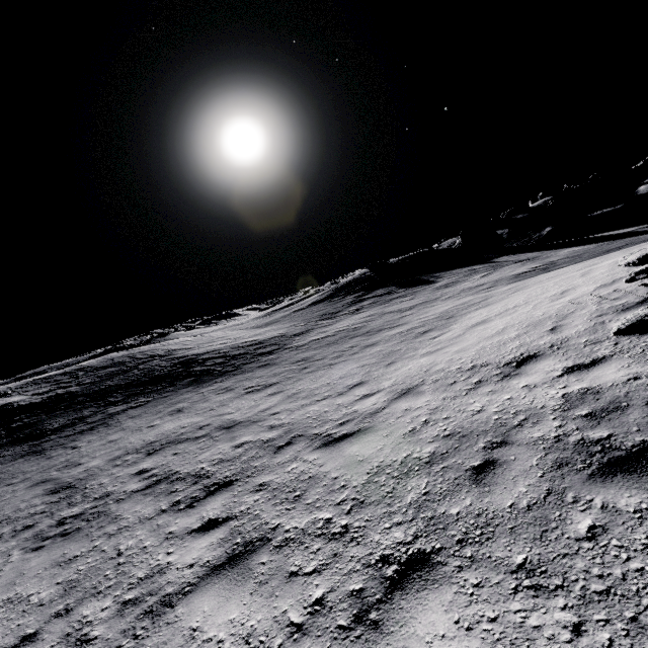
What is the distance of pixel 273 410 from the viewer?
9.03 metres

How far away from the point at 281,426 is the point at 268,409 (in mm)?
1701

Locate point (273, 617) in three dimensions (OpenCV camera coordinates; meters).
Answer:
(-0.45, 2.66, 2.94)

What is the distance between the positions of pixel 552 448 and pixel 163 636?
4387 millimetres

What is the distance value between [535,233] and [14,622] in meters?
83.5

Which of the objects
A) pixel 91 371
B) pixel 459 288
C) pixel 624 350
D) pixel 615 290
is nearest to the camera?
pixel 624 350

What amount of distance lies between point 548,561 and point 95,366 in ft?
100

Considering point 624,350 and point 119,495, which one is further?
point 119,495

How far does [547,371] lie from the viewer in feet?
16.0

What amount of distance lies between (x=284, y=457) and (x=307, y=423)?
1.23 metres

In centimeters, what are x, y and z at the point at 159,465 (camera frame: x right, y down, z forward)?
(-406, 349, 800)

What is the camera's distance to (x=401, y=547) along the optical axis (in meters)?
3.14

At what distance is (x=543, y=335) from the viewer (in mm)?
6238

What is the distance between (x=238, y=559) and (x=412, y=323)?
11.2 m

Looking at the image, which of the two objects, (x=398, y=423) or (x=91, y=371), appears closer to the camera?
(x=398, y=423)

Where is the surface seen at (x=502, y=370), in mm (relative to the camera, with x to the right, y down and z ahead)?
(3107, 801, 5633)

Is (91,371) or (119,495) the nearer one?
(119,495)

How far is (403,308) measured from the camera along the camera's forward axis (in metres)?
18.4

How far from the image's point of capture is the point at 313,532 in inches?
152

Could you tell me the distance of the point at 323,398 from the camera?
8.57 meters

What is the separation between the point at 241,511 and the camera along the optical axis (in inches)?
194

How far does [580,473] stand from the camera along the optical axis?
300 cm

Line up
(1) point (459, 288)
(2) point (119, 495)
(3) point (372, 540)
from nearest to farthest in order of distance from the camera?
(3) point (372, 540)
(2) point (119, 495)
(1) point (459, 288)
